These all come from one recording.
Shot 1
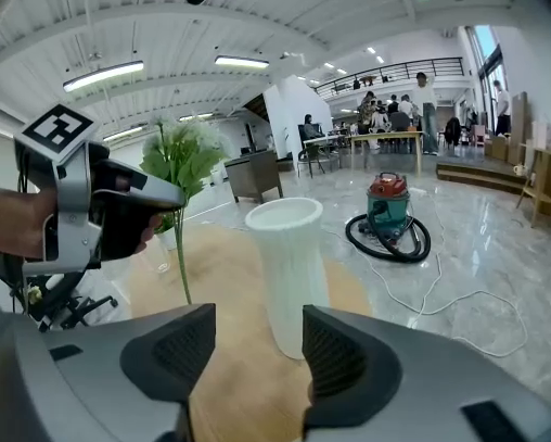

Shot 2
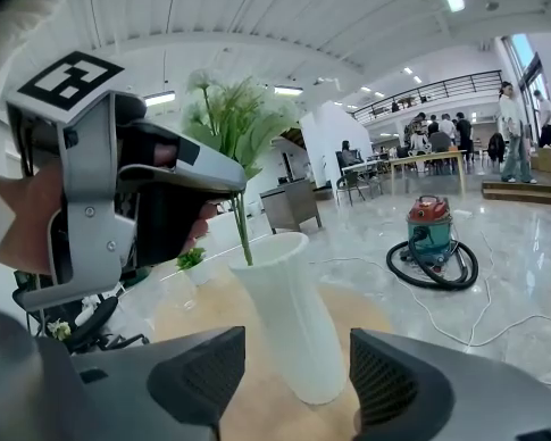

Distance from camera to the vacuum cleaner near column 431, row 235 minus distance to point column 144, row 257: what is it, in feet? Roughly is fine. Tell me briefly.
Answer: The vacuum cleaner near column 431, row 235 is 2 feet farther back.
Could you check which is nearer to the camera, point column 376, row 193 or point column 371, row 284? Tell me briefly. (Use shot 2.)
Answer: I'd say point column 371, row 284.
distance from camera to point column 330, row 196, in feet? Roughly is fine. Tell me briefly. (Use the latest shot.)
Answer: Roughly 16 feet.
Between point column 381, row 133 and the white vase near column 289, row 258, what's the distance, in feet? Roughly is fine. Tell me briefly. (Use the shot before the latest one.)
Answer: It comes to 11 feet.
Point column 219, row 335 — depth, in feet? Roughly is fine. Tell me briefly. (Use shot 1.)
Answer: The depth is 1 foot.
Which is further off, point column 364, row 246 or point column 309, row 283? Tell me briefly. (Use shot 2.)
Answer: I think point column 364, row 246.
